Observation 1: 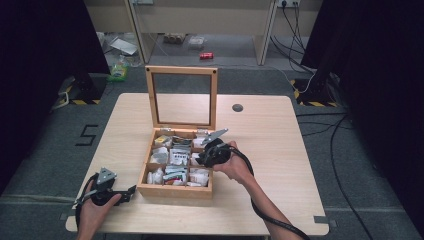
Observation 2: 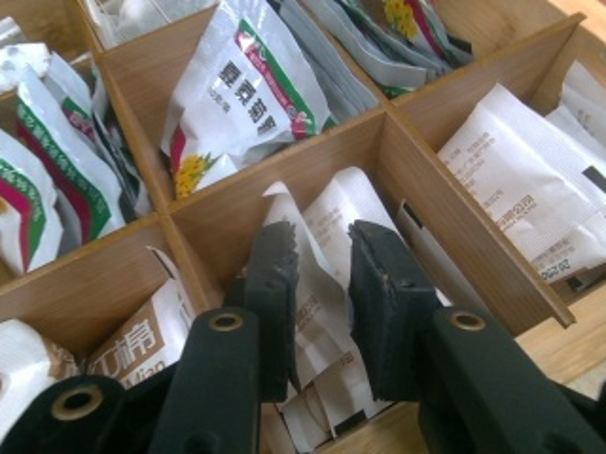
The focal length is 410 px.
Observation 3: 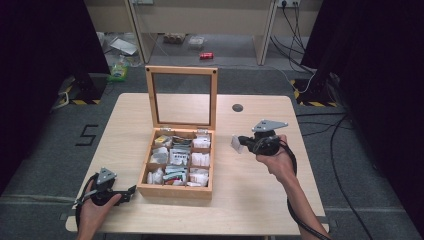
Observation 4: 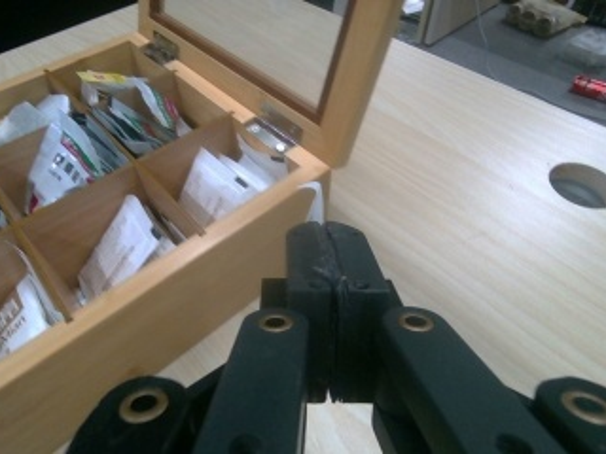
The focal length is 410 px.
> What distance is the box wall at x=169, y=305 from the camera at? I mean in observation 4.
0.201 meters.
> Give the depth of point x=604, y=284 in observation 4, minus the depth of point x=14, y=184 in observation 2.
0.150 meters.
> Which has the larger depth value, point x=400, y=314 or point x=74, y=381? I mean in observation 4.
Point x=74, y=381.
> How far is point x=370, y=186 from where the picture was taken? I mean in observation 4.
0.327 meters.
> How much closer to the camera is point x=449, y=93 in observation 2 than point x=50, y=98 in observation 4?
0.158 meters.
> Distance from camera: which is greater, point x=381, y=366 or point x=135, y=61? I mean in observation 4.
Point x=135, y=61.
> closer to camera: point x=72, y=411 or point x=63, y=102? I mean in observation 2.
Point x=72, y=411.
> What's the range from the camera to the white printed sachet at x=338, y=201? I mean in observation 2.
0.133 meters.
